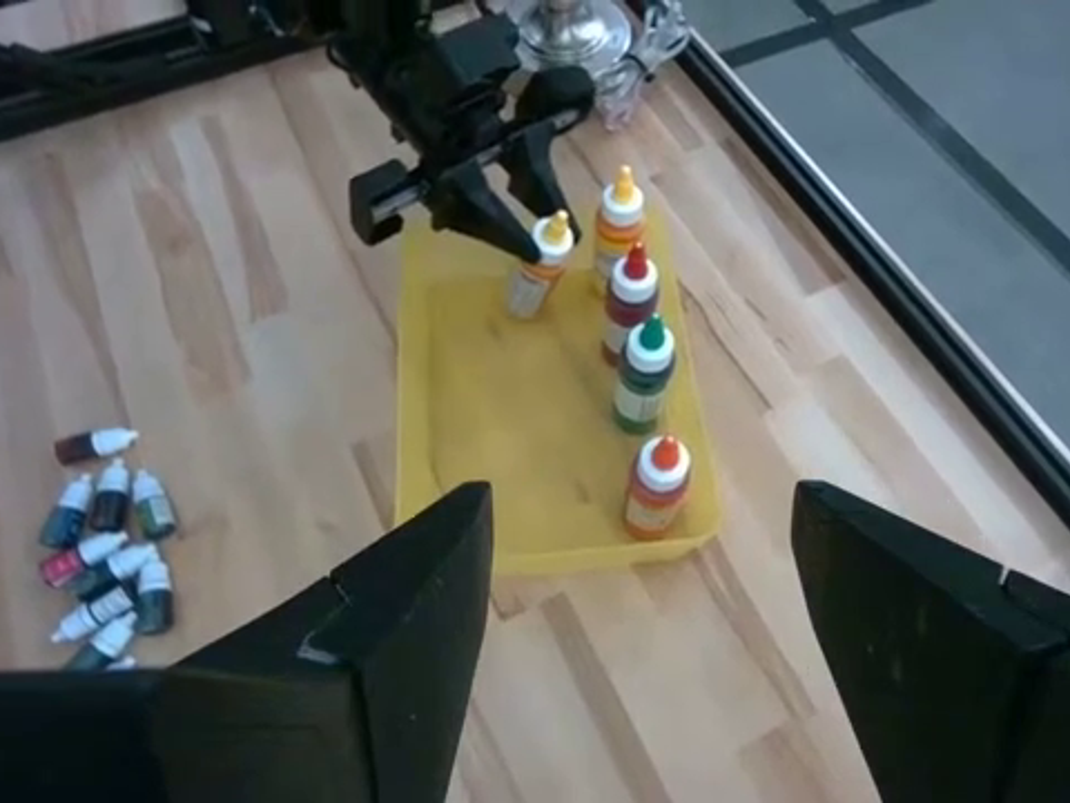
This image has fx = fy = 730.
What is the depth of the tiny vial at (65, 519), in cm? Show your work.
Physical span ≈ 4.8 cm
Endpoints: (52, 547), (88, 475)
Apparent span = √((88 − 52)² + (547 − 475)²) = 80 px
Distance = focal length × physical span ÷ apparent span = 730 × 4.8 ÷ 80 = 43.8 cm
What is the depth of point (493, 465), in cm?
49.1
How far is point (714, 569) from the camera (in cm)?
46.2
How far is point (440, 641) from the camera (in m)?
0.074
